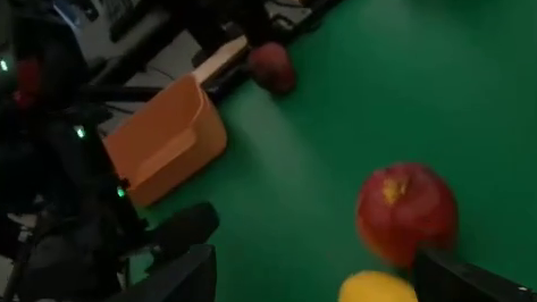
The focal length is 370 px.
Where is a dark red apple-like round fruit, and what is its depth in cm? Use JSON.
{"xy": [408, 204], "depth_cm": 25.4}
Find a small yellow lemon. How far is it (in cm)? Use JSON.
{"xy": [377, 296], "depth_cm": 26.6}
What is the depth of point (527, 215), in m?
0.286
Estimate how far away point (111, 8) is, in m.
1.080
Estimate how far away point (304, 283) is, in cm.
36.2
